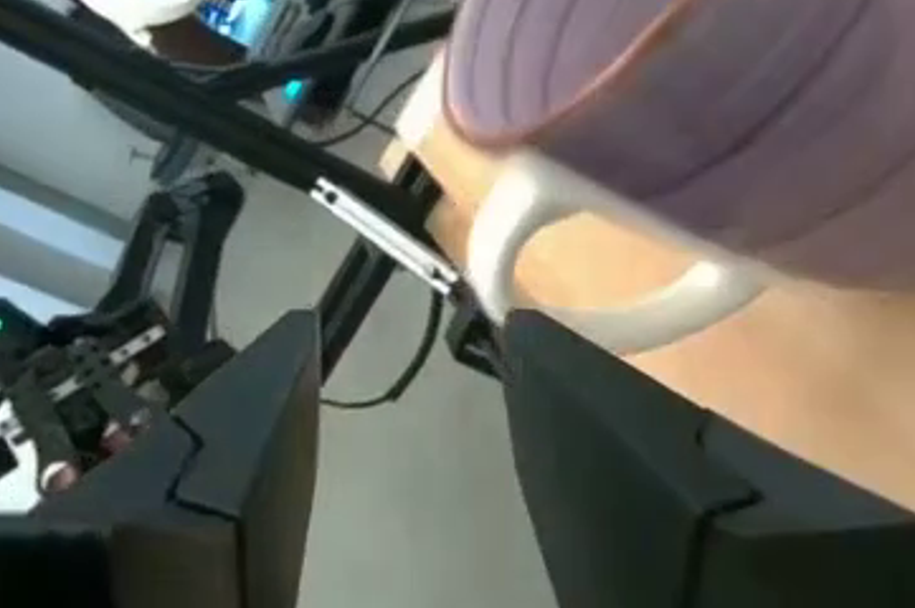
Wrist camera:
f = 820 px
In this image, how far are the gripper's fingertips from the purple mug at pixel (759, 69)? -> approximately 6.4 centimeters
